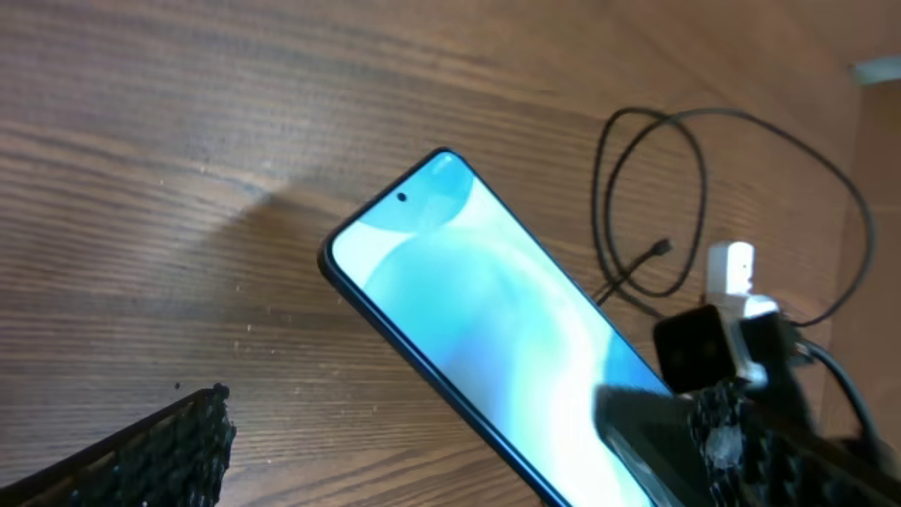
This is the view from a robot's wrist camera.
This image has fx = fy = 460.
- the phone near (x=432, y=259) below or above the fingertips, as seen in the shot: above
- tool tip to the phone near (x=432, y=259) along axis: 63 mm
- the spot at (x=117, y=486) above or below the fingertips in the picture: below
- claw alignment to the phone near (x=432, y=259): 5 mm left and 5 mm up
